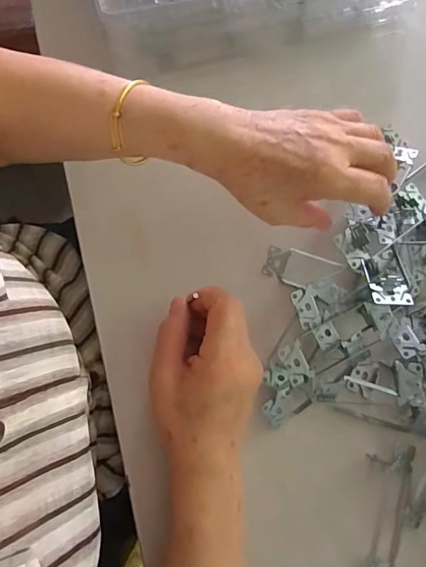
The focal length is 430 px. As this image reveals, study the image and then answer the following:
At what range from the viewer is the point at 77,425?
288 millimetres

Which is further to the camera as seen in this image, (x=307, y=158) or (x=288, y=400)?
(x=288, y=400)

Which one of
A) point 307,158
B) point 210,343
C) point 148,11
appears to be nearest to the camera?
point 307,158

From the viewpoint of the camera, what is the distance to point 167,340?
1.148 feet

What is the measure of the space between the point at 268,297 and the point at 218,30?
27.0cm

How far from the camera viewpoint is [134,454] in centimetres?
40.6

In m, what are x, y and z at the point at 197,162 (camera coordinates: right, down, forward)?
(-0.010, -0.091, 0.304)

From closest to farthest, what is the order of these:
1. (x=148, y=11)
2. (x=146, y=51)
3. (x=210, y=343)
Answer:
(x=210, y=343) < (x=148, y=11) < (x=146, y=51)

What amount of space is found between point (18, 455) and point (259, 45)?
0.420m

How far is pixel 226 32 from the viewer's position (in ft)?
1.325

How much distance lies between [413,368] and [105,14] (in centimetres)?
40.3

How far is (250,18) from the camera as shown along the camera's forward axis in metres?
0.396

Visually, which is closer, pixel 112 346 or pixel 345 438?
pixel 345 438

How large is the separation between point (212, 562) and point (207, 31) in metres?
0.444

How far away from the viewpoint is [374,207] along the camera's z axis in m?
0.321

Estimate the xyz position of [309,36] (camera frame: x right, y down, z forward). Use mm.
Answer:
(108, -276, 433)

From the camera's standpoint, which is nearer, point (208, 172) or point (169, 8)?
point (208, 172)

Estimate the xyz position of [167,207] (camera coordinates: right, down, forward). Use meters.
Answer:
(-0.045, -0.085, 0.451)

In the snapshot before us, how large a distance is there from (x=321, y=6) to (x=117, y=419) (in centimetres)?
45.4

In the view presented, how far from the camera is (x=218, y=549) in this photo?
322 mm

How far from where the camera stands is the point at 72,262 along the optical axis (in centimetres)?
44.8

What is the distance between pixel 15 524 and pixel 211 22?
0.416 meters

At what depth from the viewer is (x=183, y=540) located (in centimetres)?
32.8
